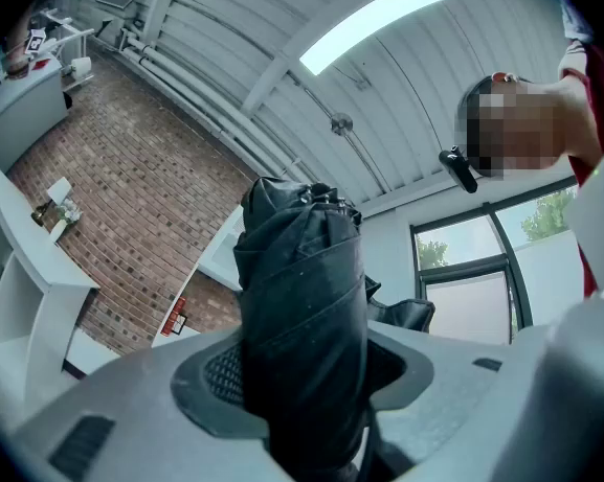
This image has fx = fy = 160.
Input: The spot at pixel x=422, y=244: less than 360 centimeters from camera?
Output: yep
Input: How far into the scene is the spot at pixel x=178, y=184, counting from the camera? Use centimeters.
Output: 116.7 centimeters
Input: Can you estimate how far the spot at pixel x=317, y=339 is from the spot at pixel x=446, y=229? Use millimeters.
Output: 2160 millimeters
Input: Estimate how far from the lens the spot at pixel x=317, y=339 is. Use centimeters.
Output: 6.8 centimeters
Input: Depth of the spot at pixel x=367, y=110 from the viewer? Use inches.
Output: 48.0 inches
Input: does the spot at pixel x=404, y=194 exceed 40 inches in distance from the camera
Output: yep
